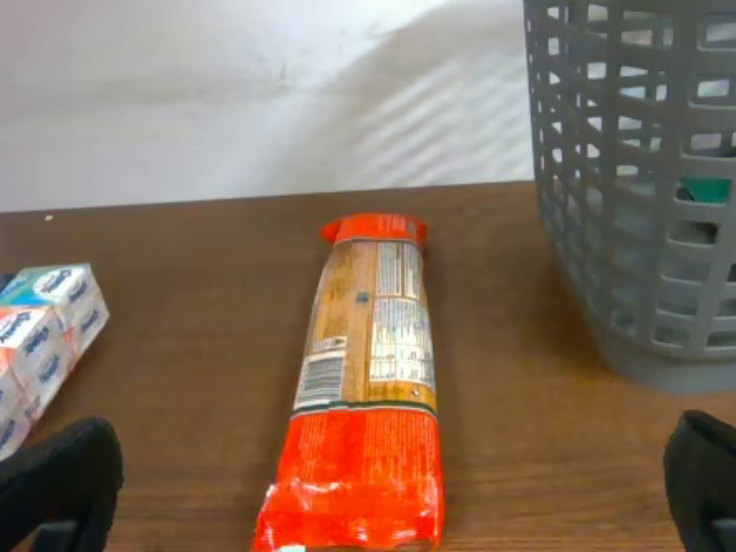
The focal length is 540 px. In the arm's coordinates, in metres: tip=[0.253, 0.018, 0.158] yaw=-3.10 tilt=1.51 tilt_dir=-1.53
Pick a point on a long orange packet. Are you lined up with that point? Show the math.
Long orange packet: pixel (367, 385)
Where the gripper would land, going straight down: below the picture
Error right in the picture ~ -0.030 m
Error up in the picture ~ 0.158 m
Picture right, in the arm's axes = (cos(yaw), sin(yaw)) = (cos(-3.10), sin(-3.10)) = (-0.999, -0.042)
Picture up, in the arm's axes = (-sin(yaw), cos(yaw)) = (0.042, -0.999)
Move = error right * picture right + error up * picture up = -0.030 * (-0.999, -0.042) + 0.158 * (0.042, -0.999) = (0.037, -0.157) m
Goal = tip + move = (0.253, 0.018) + (0.037, -0.157) = (0.290, -0.139) m
Length of the move = sqrt(0.037**2 + (-0.157)**2) = 0.161 m
Lined up (within 0.02 m)? 0.161 >= 0.02, so no
